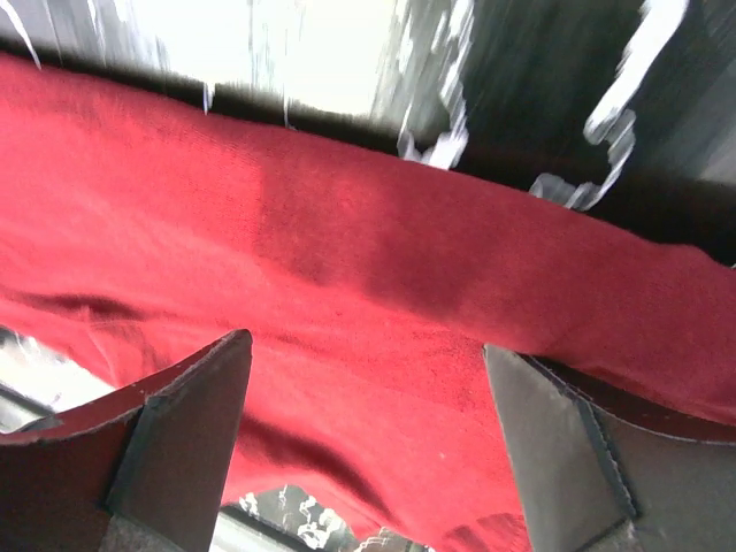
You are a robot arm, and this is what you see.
> So how far away from us is the cloth located at 165,224 in this picture?
About 6.1 inches.
> Sideways, where's the cloth located at 165,224 compared to the fingertips?
Left 2.8 inches.
